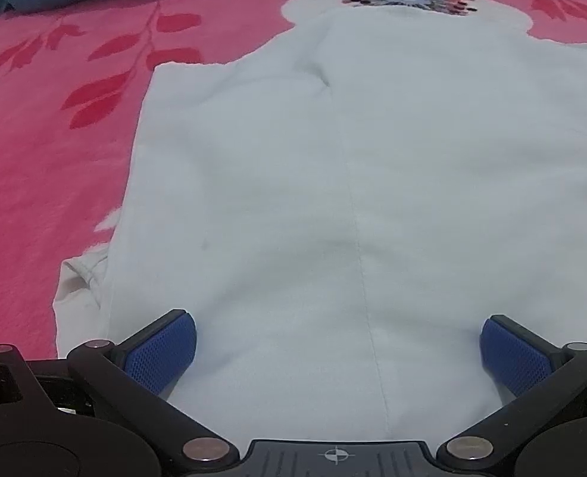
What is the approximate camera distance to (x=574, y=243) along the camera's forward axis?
0.491 ft

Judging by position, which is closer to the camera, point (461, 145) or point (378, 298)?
point (378, 298)

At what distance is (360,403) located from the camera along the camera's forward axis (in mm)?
123

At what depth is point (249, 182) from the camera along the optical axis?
0.180 meters

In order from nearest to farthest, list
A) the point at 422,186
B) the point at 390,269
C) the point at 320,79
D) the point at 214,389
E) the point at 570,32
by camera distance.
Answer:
the point at 214,389
the point at 390,269
the point at 422,186
the point at 320,79
the point at 570,32

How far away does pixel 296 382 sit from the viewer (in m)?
0.129

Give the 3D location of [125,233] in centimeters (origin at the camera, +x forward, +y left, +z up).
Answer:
(17.2, 6.8, 0.1)

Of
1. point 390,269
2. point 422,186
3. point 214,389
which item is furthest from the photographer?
point 422,186

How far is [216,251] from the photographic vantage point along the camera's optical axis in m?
0.162

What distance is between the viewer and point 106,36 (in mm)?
370

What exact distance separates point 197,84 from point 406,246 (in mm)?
161

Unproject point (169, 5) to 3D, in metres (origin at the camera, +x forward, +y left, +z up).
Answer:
(0.404, 0.132, 0.237)

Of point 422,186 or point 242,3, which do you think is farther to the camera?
point 242,3

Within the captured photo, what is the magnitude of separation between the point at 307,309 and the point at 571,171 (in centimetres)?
13.4

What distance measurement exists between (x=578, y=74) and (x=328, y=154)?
6.72 inches

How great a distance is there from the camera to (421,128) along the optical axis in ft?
0.630

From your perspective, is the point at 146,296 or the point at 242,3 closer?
the point at 146,296

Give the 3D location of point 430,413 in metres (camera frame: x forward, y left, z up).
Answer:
(0.120, -0.039, -0.052)

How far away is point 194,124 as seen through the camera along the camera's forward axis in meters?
0.212

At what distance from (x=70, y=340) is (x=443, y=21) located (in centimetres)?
27.2

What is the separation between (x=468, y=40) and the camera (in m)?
0.239

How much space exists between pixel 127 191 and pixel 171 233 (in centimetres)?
3.8

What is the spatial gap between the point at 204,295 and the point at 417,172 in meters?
0.096
